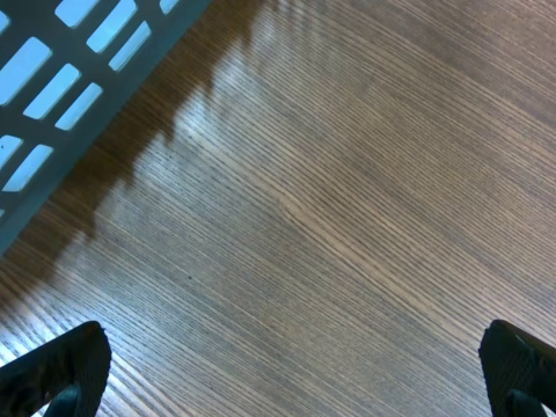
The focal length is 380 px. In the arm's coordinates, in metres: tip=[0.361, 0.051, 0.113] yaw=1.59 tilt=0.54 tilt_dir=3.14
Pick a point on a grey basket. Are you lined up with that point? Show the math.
Grey basket: at (39, 64)
Going straight down, the gripper lands at: (293, 286)
Offset right in the image ≈ -0.093 m
Offset up in the image ≈ 0.089 m
Image right, in the arm's axes = (cos(yaw), sin(yaw)) = (cos(1.59), sin(1.59)) = (-0.019, 1.000)
Image up, in the arm's axes = (-sin(yaw), cos(yaw)) = (-1.000, -0.019)
Move = offset right × image right + offset up × image up = -0.093 × (-0.019, 1.000) + 0.089 × (-1.000, -0.019) = (-0.087, -0.095) m
Goal = tip + move = (0.361, 0.051) + (-0.087, -0.095) = (0.274, -0.044) m
Length of the move = √((-0.087)² + (-0.095)²) = 0.129 m
Lined up (within 0.02 m)? 0.129 ≥ 0.02, so no
